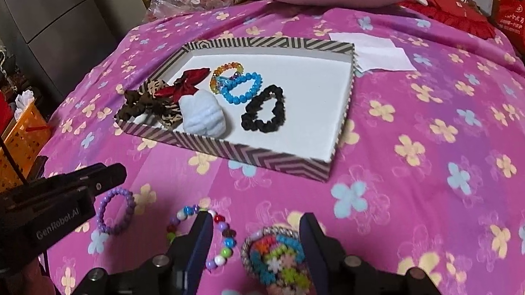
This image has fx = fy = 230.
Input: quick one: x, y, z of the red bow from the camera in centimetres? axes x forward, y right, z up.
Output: 35.7, -10.7, 13.9
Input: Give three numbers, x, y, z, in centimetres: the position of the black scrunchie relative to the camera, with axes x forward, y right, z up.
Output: 26.8, -0.4, 4.4
